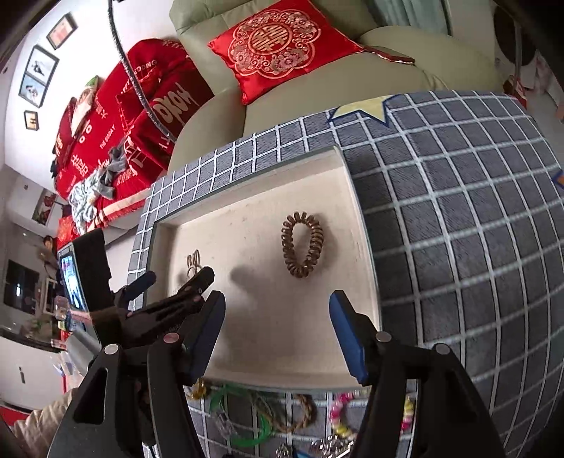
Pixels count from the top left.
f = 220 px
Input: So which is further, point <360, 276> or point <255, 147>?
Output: point <255, 147>
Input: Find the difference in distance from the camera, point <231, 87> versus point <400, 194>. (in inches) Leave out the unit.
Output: 21.4
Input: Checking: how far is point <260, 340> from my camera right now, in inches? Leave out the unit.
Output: 7.7
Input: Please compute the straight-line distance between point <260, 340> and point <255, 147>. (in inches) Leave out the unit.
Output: 10.3
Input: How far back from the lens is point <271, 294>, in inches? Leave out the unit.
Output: 8.1
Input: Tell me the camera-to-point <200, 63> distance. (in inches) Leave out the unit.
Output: 26.2
